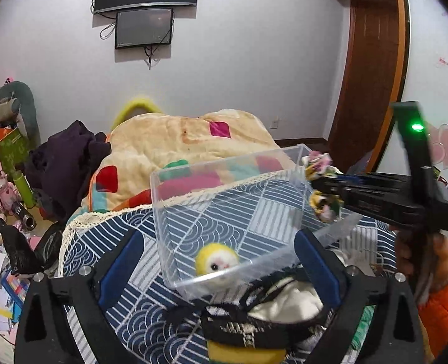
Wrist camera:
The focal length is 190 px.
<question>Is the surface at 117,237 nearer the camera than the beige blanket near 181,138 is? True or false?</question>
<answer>True.</answer>
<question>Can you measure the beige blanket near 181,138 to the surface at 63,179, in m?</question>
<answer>0.436</answer>
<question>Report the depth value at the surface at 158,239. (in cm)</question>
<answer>16.9</answer>
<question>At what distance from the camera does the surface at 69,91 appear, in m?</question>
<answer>0.943</answer>
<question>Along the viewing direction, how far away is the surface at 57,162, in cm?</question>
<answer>43.3</answer>
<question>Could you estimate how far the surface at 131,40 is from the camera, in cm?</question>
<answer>89.4</answer>
